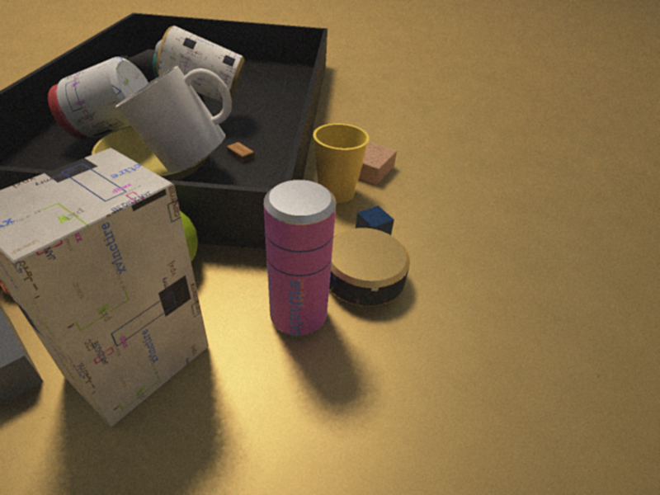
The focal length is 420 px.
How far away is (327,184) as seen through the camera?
519 millimetres

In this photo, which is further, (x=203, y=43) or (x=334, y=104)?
(x=334, y=104)

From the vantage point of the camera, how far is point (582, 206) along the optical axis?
1.848ft

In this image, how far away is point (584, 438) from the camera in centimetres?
32.4

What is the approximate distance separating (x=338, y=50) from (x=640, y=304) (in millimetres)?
826

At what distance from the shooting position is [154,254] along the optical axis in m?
0.269

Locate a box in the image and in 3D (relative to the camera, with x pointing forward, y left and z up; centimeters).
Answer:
(103,277), at (24.5, 13.1, -1.7)

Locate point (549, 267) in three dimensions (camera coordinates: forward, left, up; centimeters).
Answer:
(46.8, -24.2, -2.2)

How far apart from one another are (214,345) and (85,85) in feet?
1.282

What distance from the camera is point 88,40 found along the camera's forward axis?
723 mm

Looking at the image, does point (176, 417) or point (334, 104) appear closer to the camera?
point (176, 417)

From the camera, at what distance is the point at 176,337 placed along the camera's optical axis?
32.3 centimetres

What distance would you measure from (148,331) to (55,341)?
0.056 metres

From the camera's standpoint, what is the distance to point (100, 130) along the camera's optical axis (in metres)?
0.570

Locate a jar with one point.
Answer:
(95, 98)

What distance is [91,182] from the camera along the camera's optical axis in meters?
0.252

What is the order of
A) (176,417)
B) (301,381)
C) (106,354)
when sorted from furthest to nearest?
(301,381) → (176,417) → (106,354)

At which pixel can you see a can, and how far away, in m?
[299,254], 0.310 m

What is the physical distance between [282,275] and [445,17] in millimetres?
1280

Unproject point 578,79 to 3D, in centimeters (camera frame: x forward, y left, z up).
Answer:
(94.6, -55.5, 37.4)
